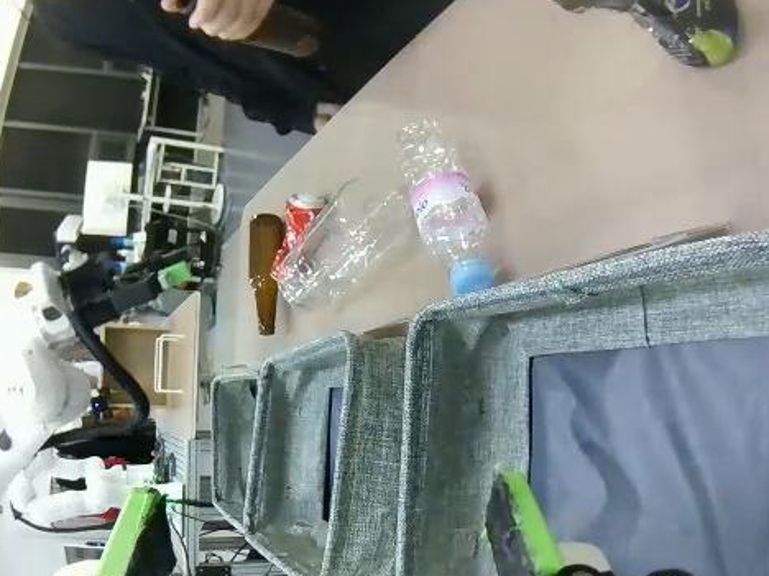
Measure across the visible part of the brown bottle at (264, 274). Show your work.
True size ~ 19.4 cm
Opposite edges: (262, 333), (267, 214)
Size in the image = sqrt((267 - 262)**2 + (333 - 214)**2) = 119 px
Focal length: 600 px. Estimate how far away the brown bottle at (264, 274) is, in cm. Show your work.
Depth = focal length * true size / size in the image = 600 * 19.4 / 119 = 97.8 cm
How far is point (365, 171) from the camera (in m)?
0.686
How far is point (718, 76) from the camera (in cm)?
25.7
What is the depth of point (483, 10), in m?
0.468
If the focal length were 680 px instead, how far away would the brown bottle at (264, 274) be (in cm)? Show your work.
Depth = focal length * true size / size in the image = 680 * 19.4 / 119 = 110.9 cm
